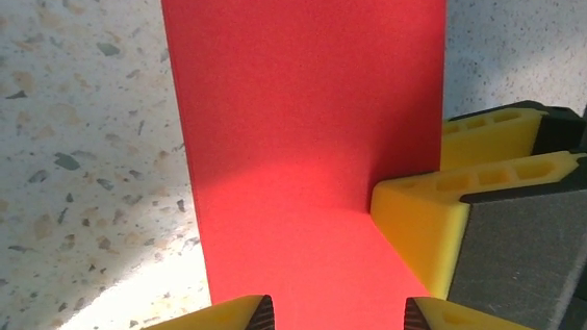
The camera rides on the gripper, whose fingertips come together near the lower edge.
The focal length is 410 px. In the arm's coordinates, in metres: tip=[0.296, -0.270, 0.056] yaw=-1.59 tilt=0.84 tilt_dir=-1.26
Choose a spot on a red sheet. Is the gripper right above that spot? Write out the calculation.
Red sheet: at (306, 22)
Going straight down, the gripper lands at: (235, 258)
Offset right in the picture ≈ 0.023 m
Offset up in the picture ≈ 0.068 m
Picture right, in the arm's axes = (cos(yaw), sin(yaw)) = (cos(-1.59), sin(-1.59)) = (-0.019, -1.000)
Picture up, in the arm's axes = (-sin(yaw), cos(yaw)) = (1.000, -0.019)
Move = offset right * picture right + offset up * picture up = 0.023 * (-0.019, -1.000) + 0.068 * (1.000, -0.019) = (0.068, -0.024) m
Goal = tip + move = (0.296, -0.270) + (0.068, -0.024) = (0.364, -0.294) m
Length of the move = sqrt(0.068^2 + (-0.024)^2) = 0.072 m
Lined up (within 0.02 m)? 0.072 >= 0.02, so no
